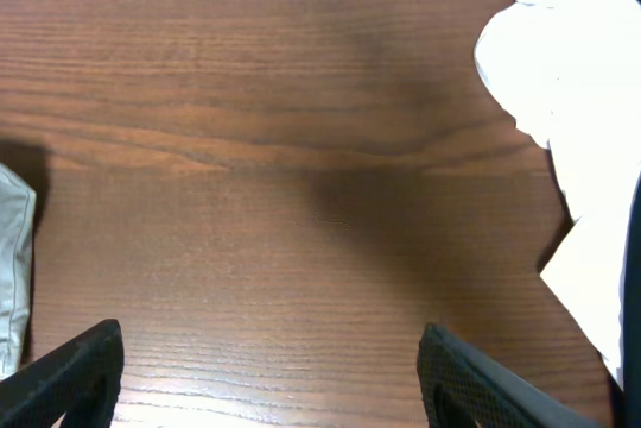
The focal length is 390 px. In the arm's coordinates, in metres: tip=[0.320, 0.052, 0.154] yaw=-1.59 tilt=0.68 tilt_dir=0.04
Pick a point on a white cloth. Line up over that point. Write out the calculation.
White cloth: pixel (565, 49)
Where the gripper would land: (282, 327)
Error right in the picture ≈ 0.199 m
Error up in the picture ≈ 0.189 m
Picture right, in the arm's axes = (cos(yaw), sin(yaw)) = (cos(-1.59), sin(-1.59)) = (-0.019, -1.000)
Picture up, in the arm's axes = (-sin(yaw), cos(yaw)) = (1.000, -0.019)
Move = error right · picture right + error up · picture up = 0.199 · (-0.019, -1.000) + 0.189 · (1.000, -0.019) = (0.185, -0.203) m
Goal = tip + move = (0.320, 0.052) + (0.185, -0.203) = (0.505, -0.151) m
Length of the move = √(0.185² + (-0.203)²) = 0.275 m
Lined up before moving (within 0.02 m)? 0.275 ≥ 0.02, so no
